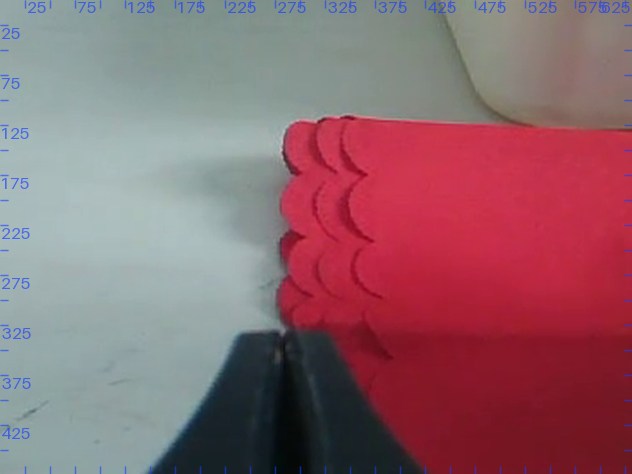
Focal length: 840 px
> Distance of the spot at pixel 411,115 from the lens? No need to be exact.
491 mm
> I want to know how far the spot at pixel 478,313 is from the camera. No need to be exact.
361 mm
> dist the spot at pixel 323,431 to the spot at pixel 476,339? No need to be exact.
269 mm
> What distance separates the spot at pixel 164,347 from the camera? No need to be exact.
352 mm
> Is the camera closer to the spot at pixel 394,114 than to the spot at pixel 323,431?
Nope
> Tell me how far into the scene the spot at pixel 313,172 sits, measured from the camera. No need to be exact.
417 mm
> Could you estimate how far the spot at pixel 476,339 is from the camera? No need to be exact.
350 mm
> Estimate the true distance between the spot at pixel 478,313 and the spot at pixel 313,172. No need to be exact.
109 mm
